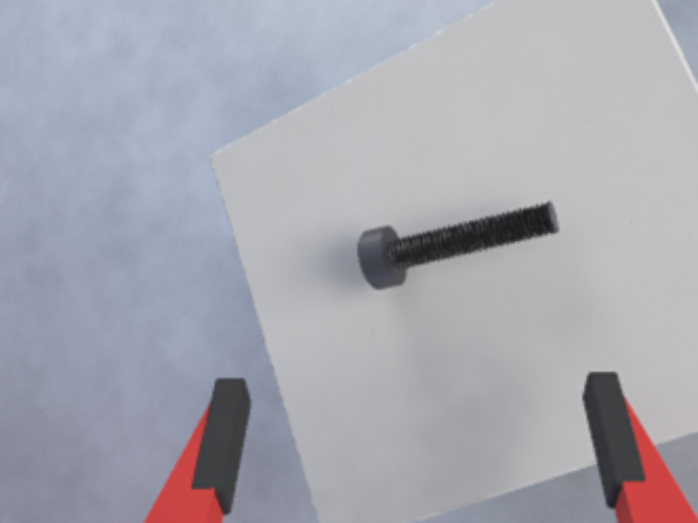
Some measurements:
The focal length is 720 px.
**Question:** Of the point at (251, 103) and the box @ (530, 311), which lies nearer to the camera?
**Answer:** box @ (530, 311)

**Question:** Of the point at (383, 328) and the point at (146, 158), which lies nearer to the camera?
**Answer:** point at (383, 328)

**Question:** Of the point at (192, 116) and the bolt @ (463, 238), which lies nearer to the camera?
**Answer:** bolt @ (463, 238)

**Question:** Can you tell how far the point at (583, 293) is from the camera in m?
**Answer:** 0.16

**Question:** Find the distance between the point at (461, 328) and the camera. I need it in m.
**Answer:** 0.18

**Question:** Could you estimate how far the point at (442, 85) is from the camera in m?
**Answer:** 0.18

